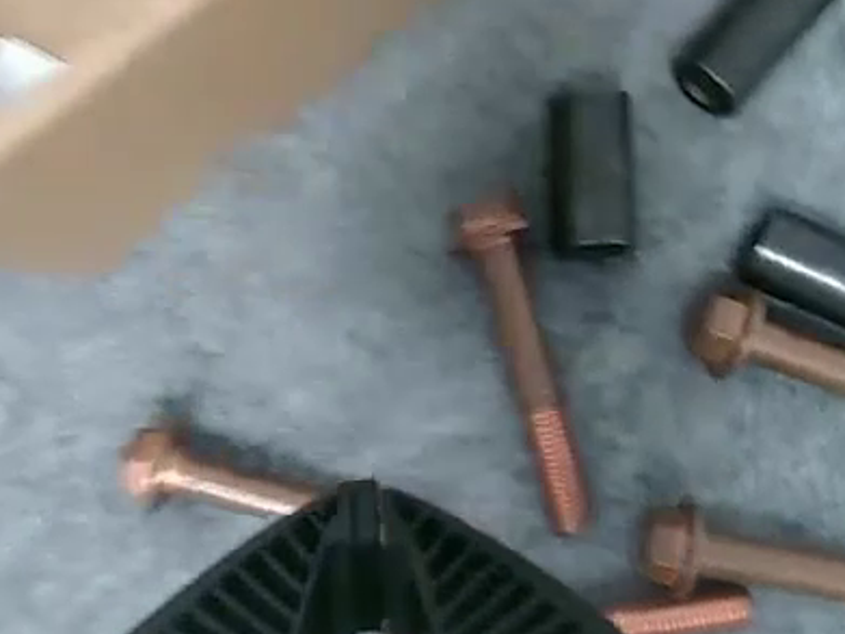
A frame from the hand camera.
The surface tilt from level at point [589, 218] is 15°.
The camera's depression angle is 82°.
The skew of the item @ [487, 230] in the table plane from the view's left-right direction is 77°.
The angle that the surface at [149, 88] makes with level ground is 90°.
